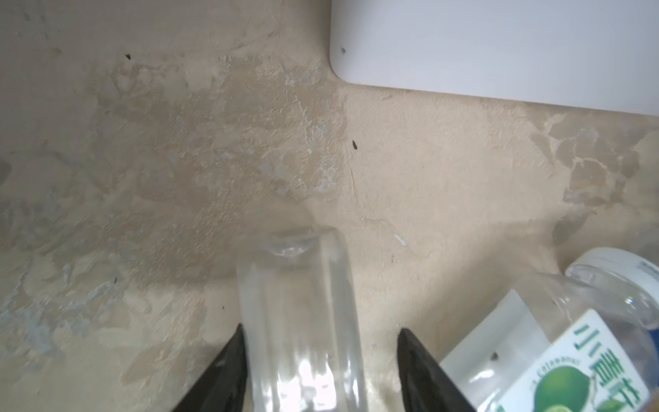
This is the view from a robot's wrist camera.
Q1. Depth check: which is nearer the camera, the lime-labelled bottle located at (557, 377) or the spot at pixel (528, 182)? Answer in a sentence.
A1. The lime-labelled bottle located at (557, 377) and the spot at pixel (528, 182) differ in depth, and the closer of them is the lime-labelled bottle located at (557, 377).

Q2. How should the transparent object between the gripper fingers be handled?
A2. It should be gripped gently and evenly from both sides to avoid crushing or dropping it.

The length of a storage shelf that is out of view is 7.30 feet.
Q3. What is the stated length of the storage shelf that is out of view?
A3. The stated length of the storage shelf is 7.30 feet.

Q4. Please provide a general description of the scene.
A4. The photo looks down on a worn, stained beige surface. A clear, glossy object stands between two dark gripper fingers at the bottom, and a transparent container with a white cap and a green-and-white label lies at the lower right. Part of a smooth white object with a rounded corner is visible at the top.

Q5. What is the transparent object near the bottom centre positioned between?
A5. It is between the two dark fingers of the gripper.

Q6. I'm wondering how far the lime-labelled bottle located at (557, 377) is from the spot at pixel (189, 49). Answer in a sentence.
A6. The Euclidean distance from the spot at pixel (189, 49) to the lime-labelled bottle located at (557, 377) measures 0.246 m.

